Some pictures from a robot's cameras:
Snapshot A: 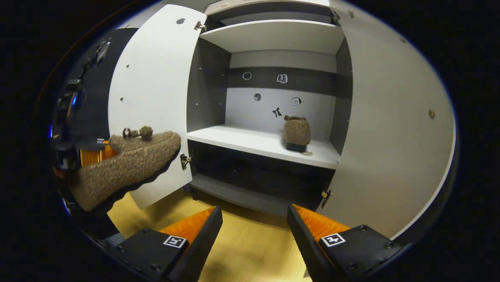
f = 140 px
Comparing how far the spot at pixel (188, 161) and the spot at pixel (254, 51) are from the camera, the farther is the spot at pixel (254, 51).
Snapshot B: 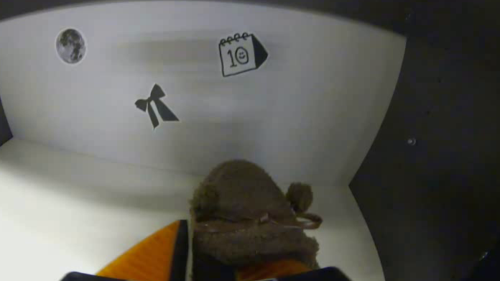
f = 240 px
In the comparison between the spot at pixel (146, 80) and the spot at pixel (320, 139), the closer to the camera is the spot at pixel (146, 80).
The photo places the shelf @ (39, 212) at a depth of 0.14 m.
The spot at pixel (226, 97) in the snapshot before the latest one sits 0.64 m from the camera.
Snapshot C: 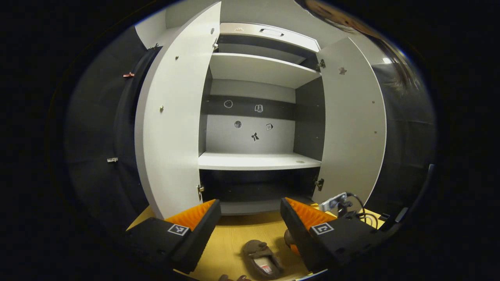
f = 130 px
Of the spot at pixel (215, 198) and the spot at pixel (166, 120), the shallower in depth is the spot at pixel (166, 120).
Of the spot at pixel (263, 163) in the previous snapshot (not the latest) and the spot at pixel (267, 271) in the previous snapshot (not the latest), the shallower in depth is the spot at pixel (267, 271) in the previous snapshot (not the latest).
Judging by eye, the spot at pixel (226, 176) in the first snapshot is 0.52 m from the camera.
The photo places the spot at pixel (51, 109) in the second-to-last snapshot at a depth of 0.19 m.
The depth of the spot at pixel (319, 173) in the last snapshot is 0.43 m.
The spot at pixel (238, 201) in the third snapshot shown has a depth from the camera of 0.44 m.
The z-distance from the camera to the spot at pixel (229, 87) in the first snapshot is 0.62 m.
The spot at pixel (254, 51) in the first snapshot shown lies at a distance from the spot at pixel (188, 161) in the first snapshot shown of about 0.63 m.
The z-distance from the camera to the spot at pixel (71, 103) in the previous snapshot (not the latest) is 0.19 m.
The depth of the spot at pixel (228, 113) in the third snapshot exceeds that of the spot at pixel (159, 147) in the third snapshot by 0.49 m.
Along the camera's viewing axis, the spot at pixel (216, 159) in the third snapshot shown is 0.44 m out.
